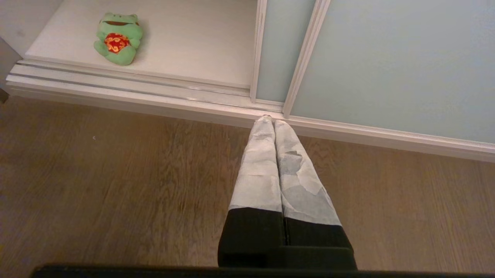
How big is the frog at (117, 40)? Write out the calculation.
Actual size: about 15.5 cm
Edges: (112, 62), (124, 14)
Size in the image = sqrt((124 - 112)^2 + (62 - 14)^2) = 49 px
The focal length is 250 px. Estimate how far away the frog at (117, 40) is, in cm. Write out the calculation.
Distance from the camera = focal length * actual size / size in the image = 250 * 15.5 / 49 = 79.1 cm
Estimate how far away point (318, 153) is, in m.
0.764
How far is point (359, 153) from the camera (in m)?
0.774
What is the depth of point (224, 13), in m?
0.891
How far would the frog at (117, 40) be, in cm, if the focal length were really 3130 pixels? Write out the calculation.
Distance from the camera = focal length * actual size / size in the image = 3130 * 15.5 / 49 = 990.1 cm
